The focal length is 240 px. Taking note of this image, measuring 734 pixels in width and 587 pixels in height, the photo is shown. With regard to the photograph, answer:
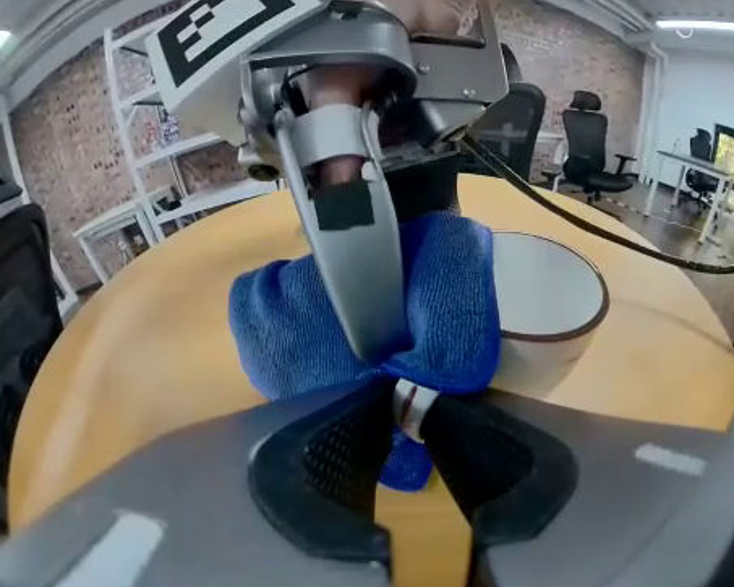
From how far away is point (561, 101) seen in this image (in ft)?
5.950

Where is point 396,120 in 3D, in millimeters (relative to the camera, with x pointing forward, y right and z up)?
(113, 13, 94)

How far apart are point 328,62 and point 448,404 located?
138 mm

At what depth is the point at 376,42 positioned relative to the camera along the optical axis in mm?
71

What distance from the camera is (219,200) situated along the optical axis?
1.486m

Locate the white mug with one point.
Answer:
[548,312]

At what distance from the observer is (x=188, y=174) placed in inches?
70.71

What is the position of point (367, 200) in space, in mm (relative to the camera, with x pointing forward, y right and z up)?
(98, -1, 39)

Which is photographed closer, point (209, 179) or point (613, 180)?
point (613, 180)

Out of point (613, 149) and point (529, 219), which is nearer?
point (529, 219)

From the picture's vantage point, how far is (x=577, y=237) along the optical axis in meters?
0.260

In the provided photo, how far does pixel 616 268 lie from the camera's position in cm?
19.9

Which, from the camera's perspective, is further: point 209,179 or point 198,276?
point 209,179

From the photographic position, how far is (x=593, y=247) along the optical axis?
0.237 metres

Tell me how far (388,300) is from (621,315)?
0.741 ft

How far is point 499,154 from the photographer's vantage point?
2.499ft

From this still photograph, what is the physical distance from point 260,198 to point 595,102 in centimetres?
261.7

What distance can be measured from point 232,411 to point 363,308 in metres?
0.141
